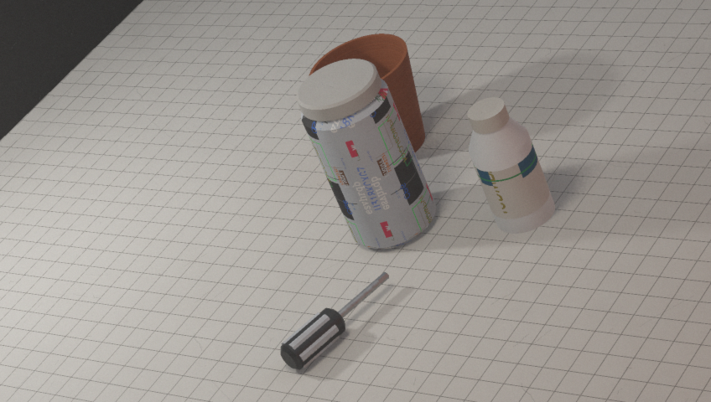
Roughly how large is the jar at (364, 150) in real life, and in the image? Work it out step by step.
True size ≈ 15.7 cm
Opposite edges: (328, 64), (404, 243)
Size in the image = √((404 − 328)² + (243 − 64)²) = 194 px
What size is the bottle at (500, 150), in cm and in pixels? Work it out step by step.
True size ≈ 11.2 cm
Opposite edges: (481, 99), (531, 229)
Size in the image = √((531 − 481)² + (229 − 99)²) = 139 px
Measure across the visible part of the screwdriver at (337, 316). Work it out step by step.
True size ≈ 11.1 cm
Opposite edges: (285, 362), (387, 273)
Size in the image = √((387 − 285)² + (362 − 273)²) = 135 px
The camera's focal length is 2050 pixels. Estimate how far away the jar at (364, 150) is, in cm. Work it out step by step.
Distance from the camera = focal length × true size ÷ size in the image = 2050 × 15.7 ÷ 194 = 165.9 cm
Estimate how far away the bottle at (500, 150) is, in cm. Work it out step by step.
Distance from the camera = focal length × true size ÷ size in the image = 2050 × 11.2 ÷ 139 = 165.2 cm
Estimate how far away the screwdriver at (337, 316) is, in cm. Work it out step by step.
Distance from the camera = focal length × true size ÷ size in the image = 2050 × 11.1 ÷ 135 = 168.6 cm
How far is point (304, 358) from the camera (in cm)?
156.3
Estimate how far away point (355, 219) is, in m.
1.651
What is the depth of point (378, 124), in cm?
160.3
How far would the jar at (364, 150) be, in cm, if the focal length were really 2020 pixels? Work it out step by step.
Distance from the camera = focal length × true size ÷ size in the image = 2020 × 15.7 ÷ 194 = 163.5 cm
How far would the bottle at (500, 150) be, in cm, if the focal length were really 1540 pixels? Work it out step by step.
Distance from the camera = focal length × true size ÷ size in the image = 1540 × 11.2 ÷ 139 = 124.1 cm
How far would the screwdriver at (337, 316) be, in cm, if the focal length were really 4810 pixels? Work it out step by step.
Distance from the camera = focal length × true size ÷ size in the image = 4810 × 11.1 ÷ 135 = 395.5 cm
